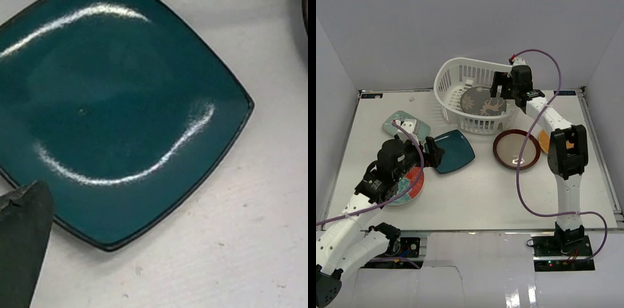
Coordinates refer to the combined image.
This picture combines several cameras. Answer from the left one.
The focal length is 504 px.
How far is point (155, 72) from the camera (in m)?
0.393
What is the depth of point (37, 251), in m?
0.141
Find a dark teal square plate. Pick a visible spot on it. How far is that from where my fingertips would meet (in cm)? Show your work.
Where the fingertips would meet: at (185, 197), depth ≈ 14.9 cm
Dark teal square plate: at (96, 100), depth ≈ 37.2 cm
Ahead = object depth − fingertip depth = 37.2 − 14.9 = 22.3 cm
Right of the fingertips ≈ -7.4 cm
Down from the fingertips ≈ -4.6 cm
Distance = √(ahead² + right² + down²) = √(22.3² + (-7.4)² + (-4.6)²) = 23.9 cm
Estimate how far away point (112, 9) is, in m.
0.397
